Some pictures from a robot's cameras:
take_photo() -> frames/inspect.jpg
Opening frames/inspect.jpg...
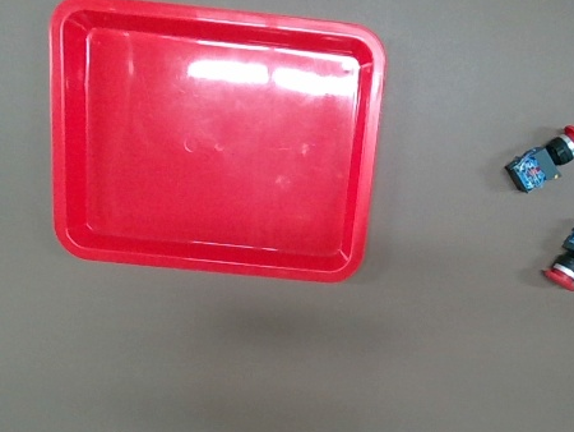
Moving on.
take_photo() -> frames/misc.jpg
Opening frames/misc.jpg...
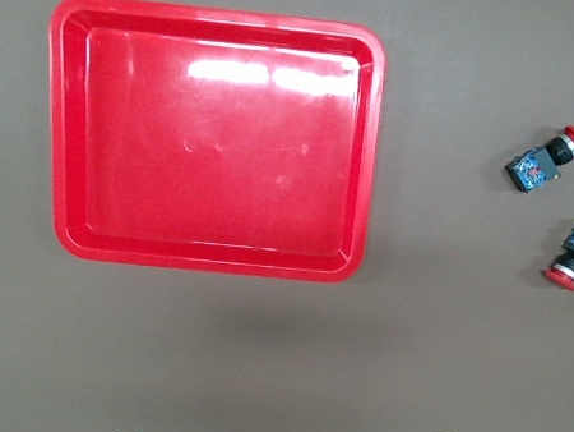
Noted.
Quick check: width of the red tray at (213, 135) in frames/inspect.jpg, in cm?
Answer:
33.1 centimeters or so.
